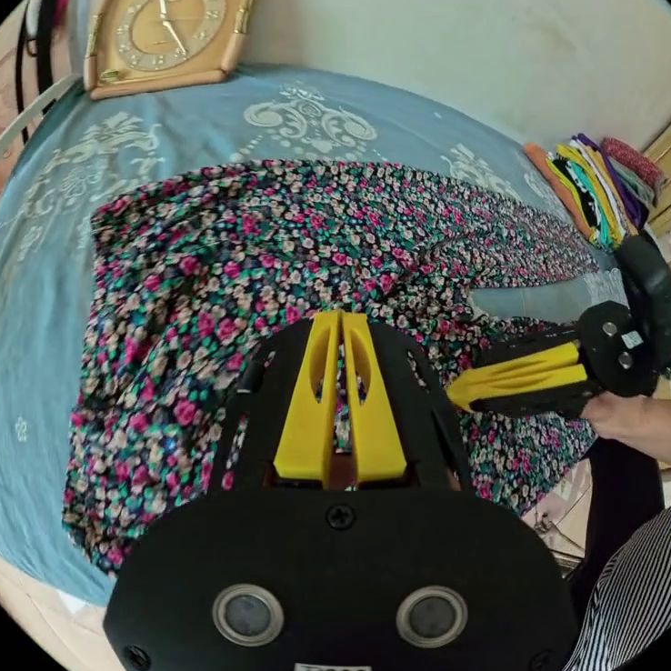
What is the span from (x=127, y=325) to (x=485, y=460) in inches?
15.33

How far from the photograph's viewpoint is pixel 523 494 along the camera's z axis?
9.19 inches

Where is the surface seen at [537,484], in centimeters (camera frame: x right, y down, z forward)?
(26.9, 20.3, 24.3)

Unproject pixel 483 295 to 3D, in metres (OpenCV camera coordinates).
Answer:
(0.212, -0.055, 0.328)

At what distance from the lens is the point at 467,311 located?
283mm

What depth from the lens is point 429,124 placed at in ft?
1.62

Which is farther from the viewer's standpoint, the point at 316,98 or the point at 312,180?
the point at 316,98

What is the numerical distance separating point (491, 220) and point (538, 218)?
0.860 ft

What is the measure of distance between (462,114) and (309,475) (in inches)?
42.15

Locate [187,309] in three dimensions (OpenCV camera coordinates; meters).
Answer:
(-0.132, -0.022, 0.206)

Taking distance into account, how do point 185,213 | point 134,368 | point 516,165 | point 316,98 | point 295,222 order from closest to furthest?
point 134,368 < point 185,213 < point 295,222 < point 316,98 < point 516,165

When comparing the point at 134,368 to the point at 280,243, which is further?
the point at 280,243

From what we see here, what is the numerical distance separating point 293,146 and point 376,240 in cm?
21.5

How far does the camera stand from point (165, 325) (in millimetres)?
197

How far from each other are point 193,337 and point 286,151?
0.31m

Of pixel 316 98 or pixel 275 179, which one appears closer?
pixel 275 179

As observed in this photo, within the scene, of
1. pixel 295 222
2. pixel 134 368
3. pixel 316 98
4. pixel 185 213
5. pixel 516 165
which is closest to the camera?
pixel 134 368

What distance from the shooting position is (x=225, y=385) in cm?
19.7

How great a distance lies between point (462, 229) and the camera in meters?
0.36

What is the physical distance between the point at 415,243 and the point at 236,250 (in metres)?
0.22

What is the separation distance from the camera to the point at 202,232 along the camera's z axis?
23.0cm

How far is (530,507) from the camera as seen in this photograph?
0.747 ft

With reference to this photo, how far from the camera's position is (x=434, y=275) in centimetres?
30.4
